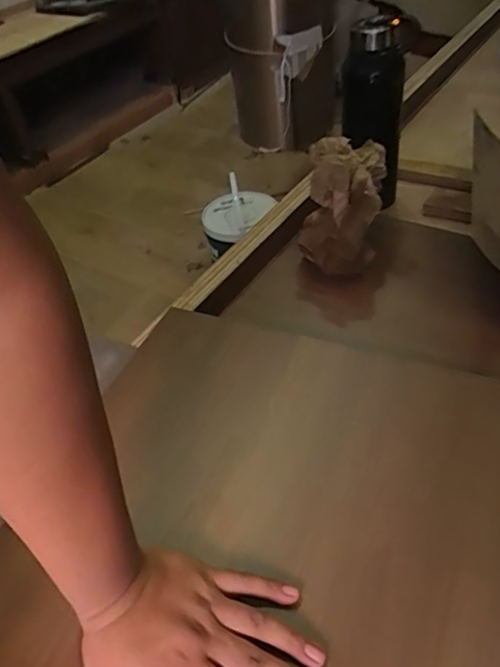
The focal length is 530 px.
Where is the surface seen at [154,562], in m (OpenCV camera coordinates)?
(-0.072, 0.174, 0.403)

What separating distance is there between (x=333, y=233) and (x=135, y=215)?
1.153 meters

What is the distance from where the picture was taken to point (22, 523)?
32.3 cm

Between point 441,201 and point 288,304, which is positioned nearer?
point 288,304

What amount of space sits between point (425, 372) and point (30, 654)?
42.8 cm

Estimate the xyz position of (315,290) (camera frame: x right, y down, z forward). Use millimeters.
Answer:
(90, -59, 728)

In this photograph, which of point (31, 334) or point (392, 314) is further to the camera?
point (392, 314)

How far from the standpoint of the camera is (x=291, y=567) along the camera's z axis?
0.430 meters

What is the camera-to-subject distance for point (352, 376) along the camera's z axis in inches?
22.48

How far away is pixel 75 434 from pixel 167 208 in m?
1.449

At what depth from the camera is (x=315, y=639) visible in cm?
37.5

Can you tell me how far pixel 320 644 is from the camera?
374 mm

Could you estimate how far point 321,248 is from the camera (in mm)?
702

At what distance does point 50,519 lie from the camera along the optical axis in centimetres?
30.9

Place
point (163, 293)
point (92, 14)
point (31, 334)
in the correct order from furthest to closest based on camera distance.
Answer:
point (92, 14)
point (163, 293)
point (31, 334)

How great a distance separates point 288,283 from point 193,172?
4.046 ft

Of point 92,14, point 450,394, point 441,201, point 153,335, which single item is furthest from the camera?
point 92,14

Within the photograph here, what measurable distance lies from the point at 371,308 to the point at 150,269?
0.901 metres

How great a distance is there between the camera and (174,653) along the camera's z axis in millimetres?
355

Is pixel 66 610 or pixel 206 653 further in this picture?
pixel 66 610

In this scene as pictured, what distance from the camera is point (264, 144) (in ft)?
6.645

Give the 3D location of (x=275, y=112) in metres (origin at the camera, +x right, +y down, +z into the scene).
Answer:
(0.091, -0.798, 1.920)

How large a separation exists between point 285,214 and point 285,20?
1295 millimetres
